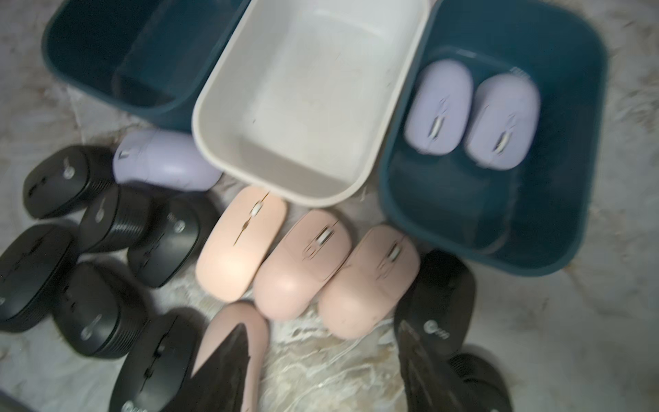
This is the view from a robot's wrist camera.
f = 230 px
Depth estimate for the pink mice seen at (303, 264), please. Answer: 20.6 centimetres
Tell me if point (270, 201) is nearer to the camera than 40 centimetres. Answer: yes
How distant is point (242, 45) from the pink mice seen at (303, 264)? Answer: 20.1 centimetres
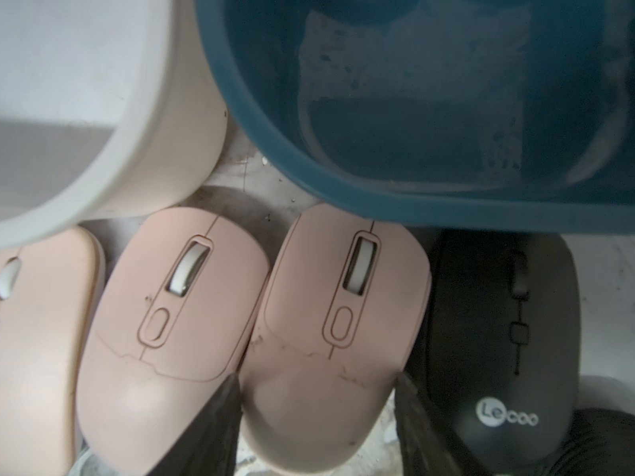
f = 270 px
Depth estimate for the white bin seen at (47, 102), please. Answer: 12.4 centimetres
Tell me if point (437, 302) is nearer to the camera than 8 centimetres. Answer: no
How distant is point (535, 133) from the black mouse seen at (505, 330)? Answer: 7.9 centimetres
